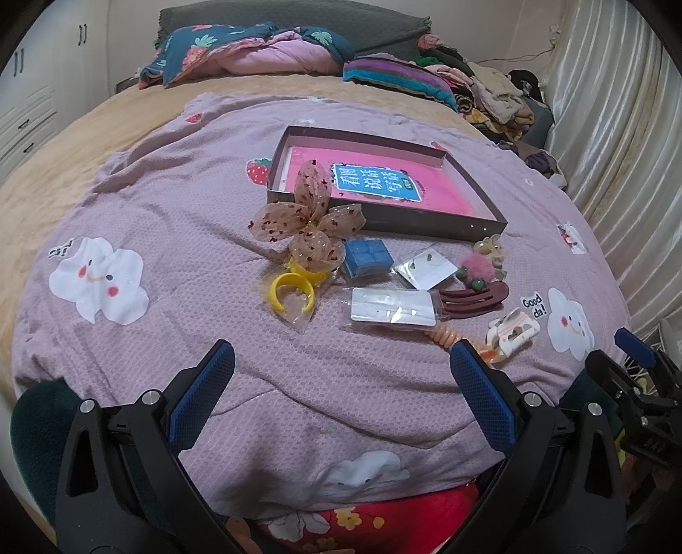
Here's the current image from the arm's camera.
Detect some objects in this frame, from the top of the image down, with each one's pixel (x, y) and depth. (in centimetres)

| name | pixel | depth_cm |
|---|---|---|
| striped pillow | [384, 70] | 98.5 |
| clothes pile | [488, 99] | 131.4 |
| pink cardboard box | [400, 187] | 36.6 |
| sheer fabric bow | [316, 245] | 21.8 |
| clear plastic packet | [424, 269] | 25.4 |
| yellow ring | [315, 278] | 22.4 |
| yellow ring | [296, 280] | 21.8 |
| clear plastic packet | [290, 292] | 22.1 |
| maroon hair clip | [463, 304] | 24.7 |
| clear plastic packet | [407, 310] | 21.2 |
| orange spiral hair tie | [442, 334] | 21.0 |

